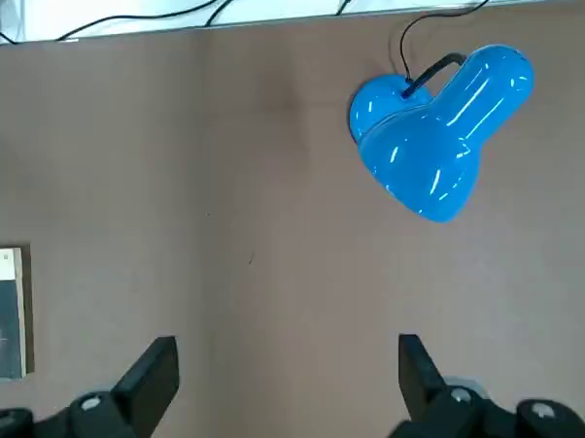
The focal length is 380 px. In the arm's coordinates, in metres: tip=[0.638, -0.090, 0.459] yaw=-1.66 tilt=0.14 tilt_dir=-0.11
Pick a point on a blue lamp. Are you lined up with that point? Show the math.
Blue lamp: at (420, 142)
Where the gripper would land: (307, 245)
Error right in the picture ≈ 0.091 m
Error up in the picture ≈ 0.105 m
Picture right, in the arm's axes = (cos(yaw), sin(yaw)) = (cos(-1.66), sin(-1.66)) = (-0.089, -0.996)
Picture up, in the arm's axes = (-sin(yaw), cos(yaw)) = (0.996, -0.089)
Move = error right * picture right + error up * picture up = 0.091 * (-0.089, -0.996) + 0.105 * (0.996, -0.089) = (0.096, -0.100) m
Goal = tip + move = (0.638, -0.090) + (0.096, -0.100) = (0.734, -0.190) m
Distance to move = sqrt(0.096^2 + (-0.100)^2) = 0.139 m
Lined up (within 0.02 m)? 0.139 >= 0.02, so no
